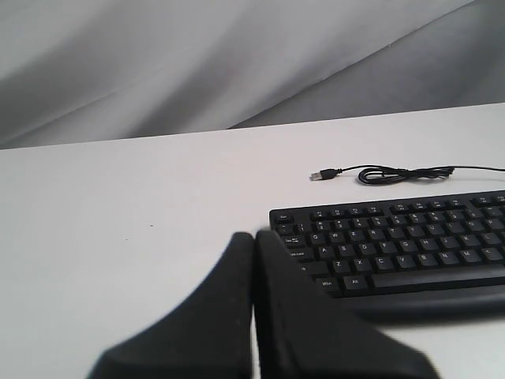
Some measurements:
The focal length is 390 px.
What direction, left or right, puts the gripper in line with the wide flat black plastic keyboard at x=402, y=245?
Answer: right
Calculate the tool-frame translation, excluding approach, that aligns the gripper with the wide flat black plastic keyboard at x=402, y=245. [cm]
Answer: right 14.1 cm, down 12.2 cm
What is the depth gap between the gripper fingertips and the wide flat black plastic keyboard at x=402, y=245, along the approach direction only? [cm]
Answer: 22.0 cm
